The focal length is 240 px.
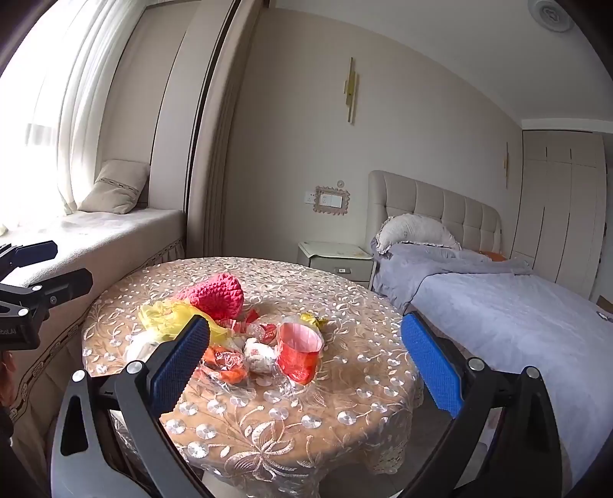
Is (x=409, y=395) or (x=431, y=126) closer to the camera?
(x=409, y=395)

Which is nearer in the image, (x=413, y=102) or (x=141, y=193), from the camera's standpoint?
(x=141, y=193)

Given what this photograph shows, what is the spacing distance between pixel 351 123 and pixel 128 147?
156.3 cm

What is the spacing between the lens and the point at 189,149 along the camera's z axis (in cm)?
106.9

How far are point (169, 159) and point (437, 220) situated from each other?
205.6 cm

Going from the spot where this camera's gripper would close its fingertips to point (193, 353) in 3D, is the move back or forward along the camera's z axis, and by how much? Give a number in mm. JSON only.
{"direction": "back", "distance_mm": 40}

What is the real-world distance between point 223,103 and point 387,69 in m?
1.482

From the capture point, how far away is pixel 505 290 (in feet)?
3.061

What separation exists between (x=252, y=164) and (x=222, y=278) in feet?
4.206

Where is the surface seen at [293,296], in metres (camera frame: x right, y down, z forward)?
(-0.032, 0.114, 0.606)

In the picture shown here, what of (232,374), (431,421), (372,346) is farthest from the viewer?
(431,421)

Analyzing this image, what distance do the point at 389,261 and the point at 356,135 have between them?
98.6 cm

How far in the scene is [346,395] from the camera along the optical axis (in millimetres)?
289

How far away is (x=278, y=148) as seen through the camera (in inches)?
60.74

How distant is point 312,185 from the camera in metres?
1.665

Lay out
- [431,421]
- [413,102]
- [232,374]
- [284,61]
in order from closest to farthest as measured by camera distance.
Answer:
[232,374] → [431,421] → [284,61] → [413,102]

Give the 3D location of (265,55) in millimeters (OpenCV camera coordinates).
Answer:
(-307, -1493, 1303)

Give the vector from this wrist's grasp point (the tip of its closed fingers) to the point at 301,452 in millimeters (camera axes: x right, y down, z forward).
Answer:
(-6, 184, 61)

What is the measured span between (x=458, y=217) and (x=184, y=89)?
2.391m

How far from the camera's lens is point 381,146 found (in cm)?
167.8

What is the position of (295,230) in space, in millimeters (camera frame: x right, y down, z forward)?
(-78, -163, 1726)

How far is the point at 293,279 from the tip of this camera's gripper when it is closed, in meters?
0.597

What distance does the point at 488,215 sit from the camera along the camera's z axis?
6.578ft

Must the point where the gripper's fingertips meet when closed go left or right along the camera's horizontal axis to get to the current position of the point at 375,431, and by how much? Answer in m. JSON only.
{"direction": "right", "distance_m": 0.087}

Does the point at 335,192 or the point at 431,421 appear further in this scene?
the point at 335,192

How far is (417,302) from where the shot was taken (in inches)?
43.39

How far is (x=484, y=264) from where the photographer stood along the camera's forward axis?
1392mm
